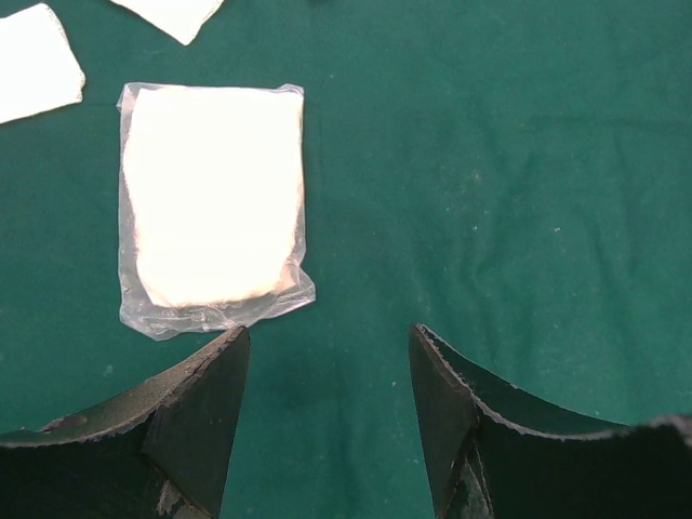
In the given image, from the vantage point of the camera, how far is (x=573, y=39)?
0.28 metres

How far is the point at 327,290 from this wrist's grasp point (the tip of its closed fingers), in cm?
7.4

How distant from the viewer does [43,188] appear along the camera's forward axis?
0.20 meters

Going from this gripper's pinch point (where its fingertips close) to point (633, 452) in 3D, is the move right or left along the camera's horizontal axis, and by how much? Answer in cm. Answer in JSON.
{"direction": "right", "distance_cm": 3.5}

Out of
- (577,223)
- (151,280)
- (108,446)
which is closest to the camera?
(108,446)

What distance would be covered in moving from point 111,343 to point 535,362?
8.84 inches

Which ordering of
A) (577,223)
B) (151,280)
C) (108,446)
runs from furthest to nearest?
(577,223)
(151,280)
(108,446)

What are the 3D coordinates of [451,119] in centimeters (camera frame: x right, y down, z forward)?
(5.8, -8.5, 24.9)

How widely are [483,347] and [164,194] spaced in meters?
0.18

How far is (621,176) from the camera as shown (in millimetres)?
272

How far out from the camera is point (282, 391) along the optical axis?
21.0 centimetres

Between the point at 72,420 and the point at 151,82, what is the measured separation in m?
0.19

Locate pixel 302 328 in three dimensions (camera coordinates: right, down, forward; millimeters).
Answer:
(-26, 33, 216)

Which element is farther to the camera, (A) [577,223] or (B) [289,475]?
(A) [577,223]

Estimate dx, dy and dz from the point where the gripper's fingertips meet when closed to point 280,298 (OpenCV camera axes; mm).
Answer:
(-26, -7, 52)

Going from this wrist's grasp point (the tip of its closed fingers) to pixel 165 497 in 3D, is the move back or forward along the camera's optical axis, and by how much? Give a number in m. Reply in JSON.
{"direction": "back", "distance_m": 0.070}

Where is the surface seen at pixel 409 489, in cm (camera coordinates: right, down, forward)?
(2.9, 11.8, 21.8)

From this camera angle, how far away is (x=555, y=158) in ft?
0.86

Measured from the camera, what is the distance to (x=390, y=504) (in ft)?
0.70

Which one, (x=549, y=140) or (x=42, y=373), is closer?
(x=42, y=373)

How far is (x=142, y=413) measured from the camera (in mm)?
76

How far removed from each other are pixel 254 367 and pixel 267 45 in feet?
0.56

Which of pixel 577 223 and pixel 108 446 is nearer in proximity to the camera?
pixel 108 446

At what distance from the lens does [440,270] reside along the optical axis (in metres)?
0.24

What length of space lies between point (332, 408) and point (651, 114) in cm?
28.5

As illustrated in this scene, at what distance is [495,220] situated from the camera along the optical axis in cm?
24.7
